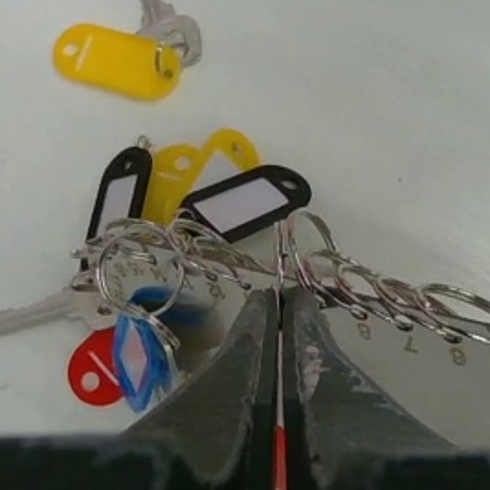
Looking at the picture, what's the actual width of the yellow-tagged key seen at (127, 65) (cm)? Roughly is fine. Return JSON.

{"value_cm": 2}

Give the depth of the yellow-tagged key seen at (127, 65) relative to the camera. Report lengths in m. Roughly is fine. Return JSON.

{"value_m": 0.25}

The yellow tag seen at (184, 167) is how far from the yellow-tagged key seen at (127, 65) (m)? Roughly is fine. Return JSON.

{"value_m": 0.04}

